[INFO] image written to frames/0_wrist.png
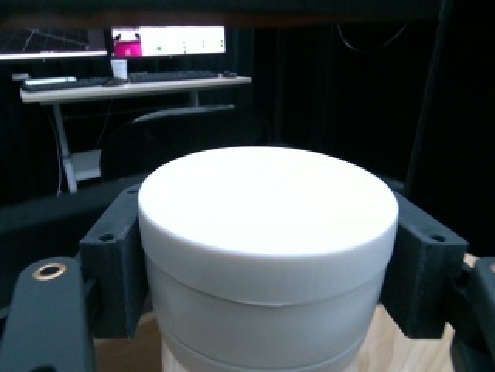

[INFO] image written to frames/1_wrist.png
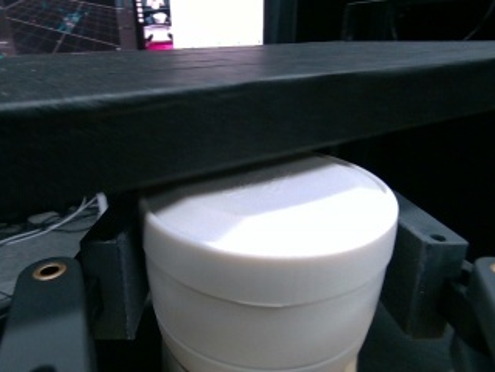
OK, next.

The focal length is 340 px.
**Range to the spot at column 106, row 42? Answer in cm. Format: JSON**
{"value_cm": 146.2}

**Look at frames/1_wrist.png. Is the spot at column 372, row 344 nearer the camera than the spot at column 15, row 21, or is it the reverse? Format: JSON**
{"value": "spot at column 372, row 344"}

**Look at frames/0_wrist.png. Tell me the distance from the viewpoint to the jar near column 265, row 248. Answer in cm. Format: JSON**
{"value_cm": 5.8}

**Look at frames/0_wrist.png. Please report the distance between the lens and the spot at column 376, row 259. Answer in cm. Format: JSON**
{"value_cm": 6.6}

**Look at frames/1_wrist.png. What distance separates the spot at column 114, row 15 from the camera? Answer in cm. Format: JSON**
{"value_cm": 143.6}

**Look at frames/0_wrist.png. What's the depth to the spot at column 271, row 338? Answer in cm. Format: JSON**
{"value_cm": 6.3}

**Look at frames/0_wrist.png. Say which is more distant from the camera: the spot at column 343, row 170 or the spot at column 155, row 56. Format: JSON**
{"value": "spot at column 155, row 56"}

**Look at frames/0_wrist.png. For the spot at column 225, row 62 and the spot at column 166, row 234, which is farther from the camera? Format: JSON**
{"value": "spot at column 225, row 62"}

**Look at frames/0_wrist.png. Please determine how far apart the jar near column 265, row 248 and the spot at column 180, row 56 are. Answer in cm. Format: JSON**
{"value_cm": 188.6}

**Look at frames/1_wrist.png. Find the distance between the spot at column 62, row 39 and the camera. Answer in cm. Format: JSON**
{"value_cm": 137.3}

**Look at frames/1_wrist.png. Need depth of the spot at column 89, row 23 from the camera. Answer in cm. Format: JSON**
{"value_cm": 140.2}

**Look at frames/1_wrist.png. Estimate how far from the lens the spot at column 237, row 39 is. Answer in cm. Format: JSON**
{"value_cm": 169.0}

